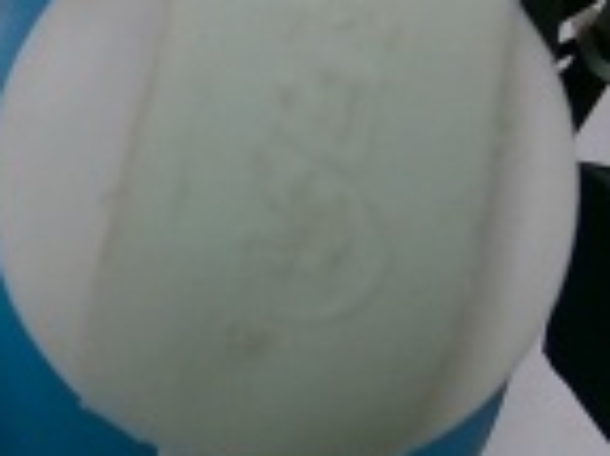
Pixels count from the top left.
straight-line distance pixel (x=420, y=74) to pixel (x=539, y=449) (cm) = 26.2
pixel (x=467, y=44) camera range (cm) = 7.3
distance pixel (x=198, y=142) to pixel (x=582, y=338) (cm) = 6.1
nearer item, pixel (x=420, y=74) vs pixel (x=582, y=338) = pixel (x=420, y=74)
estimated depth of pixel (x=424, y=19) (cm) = 7.2
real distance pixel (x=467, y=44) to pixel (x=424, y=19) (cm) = 0.4
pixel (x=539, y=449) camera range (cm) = 31.3
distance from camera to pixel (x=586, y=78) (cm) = 13.1
